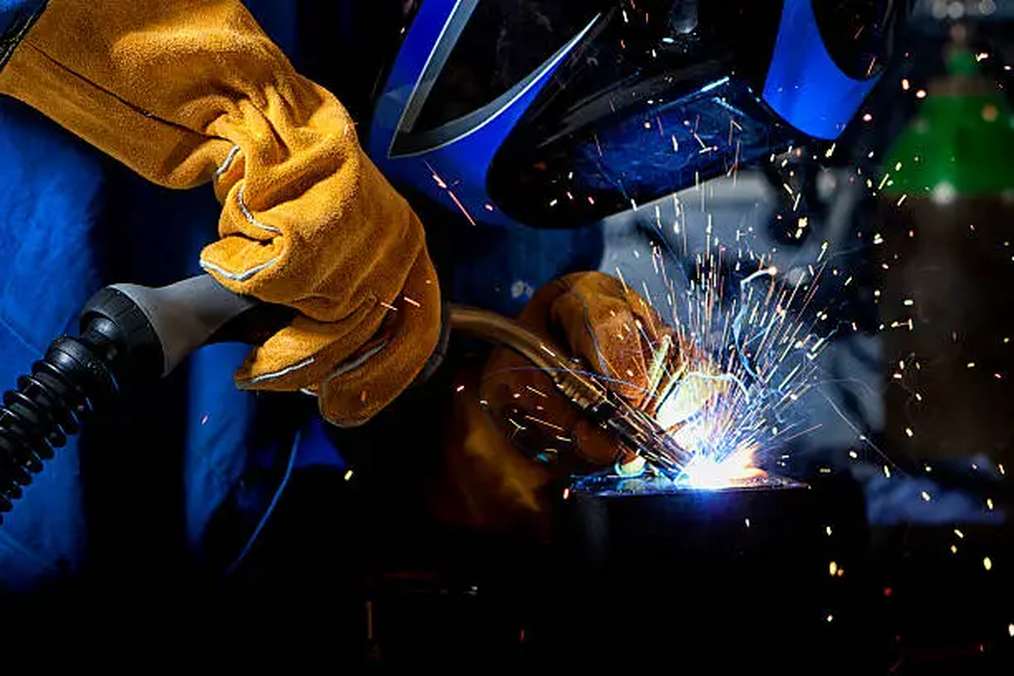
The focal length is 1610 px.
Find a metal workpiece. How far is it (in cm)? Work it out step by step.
Pixel: (708, 574)
Endpoints: (562, 574), (860, 577)
Size in the image = √((860 − 562)² + (577 − 574)²) = 298 px
Real size ≈ 17.9 cm
Distance = focal length × real size ÷ size in the image = 1610 × 17.9 ÷ 298 = 96.7 cm
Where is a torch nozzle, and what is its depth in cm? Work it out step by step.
Pixel: (579, 388)
Endpoints: (451, 305), (685, 466)
Size in the image = √((685 − 451)² + (466 − 305)²) = 284 px
Real size ≈ 18.5 cm
Distance = focal length × real size ÷ size in the image = 1610 × 18.5 ÷ 284 = 104.9 cm
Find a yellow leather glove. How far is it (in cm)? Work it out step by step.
Pixel: (545, 411)
Endpoints: (443, 517), (651, 309)
Size in the image = √((651 − 443)² + (517 − 309)²) = 294 px
Real size ≈ 20.6 cm
Distance = focal length × real size ÷ size in the image = 1610 × 20.6 ÷ 294 = 112.8 cm
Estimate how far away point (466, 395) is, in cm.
115.8
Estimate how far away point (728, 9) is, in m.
1.040
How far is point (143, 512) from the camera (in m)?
1.051
